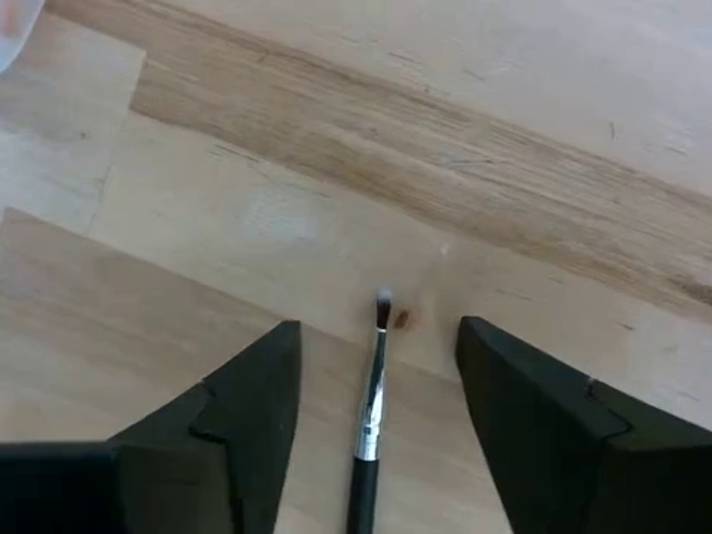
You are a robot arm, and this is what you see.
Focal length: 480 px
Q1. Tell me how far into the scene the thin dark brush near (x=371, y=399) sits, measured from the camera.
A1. It's about 4.6 inches away.

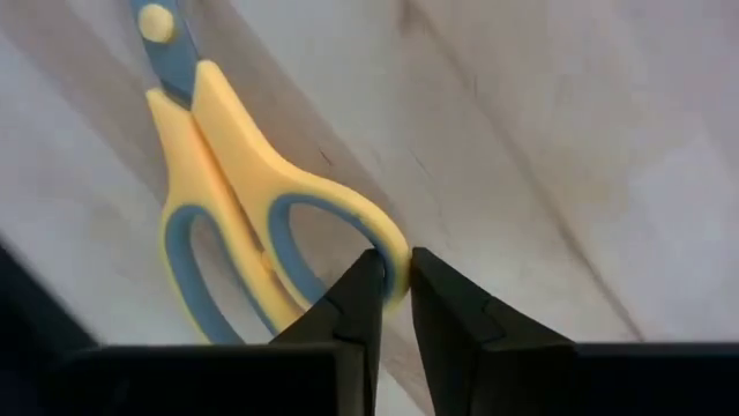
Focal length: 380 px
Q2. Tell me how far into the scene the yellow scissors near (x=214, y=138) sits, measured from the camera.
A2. It's about 4.7 inches away.

